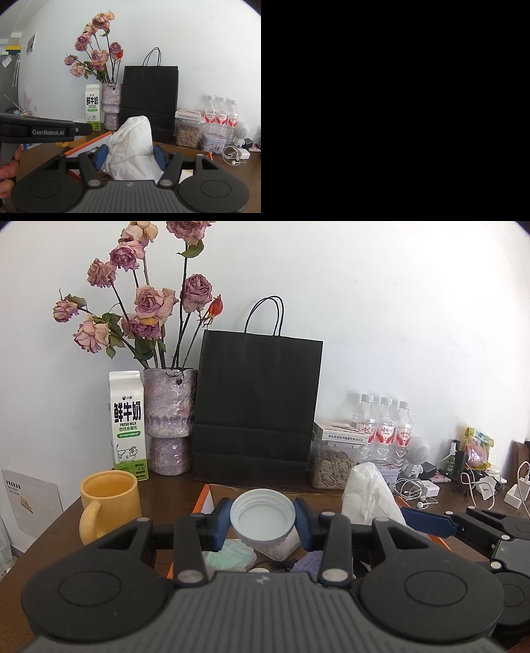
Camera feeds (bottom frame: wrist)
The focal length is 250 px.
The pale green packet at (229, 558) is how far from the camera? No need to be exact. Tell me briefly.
It's 25 cm away.

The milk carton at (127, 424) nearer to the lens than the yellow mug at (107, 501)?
No

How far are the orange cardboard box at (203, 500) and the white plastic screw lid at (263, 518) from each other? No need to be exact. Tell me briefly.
Around 21 cm.

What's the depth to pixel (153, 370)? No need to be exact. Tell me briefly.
It's roughly 46 cm from the lens.

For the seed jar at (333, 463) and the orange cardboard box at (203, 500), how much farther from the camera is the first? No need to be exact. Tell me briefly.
21 cm farther.

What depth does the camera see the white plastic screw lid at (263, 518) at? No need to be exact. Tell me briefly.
14 cm.

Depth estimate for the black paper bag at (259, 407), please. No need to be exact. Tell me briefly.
51 cm.

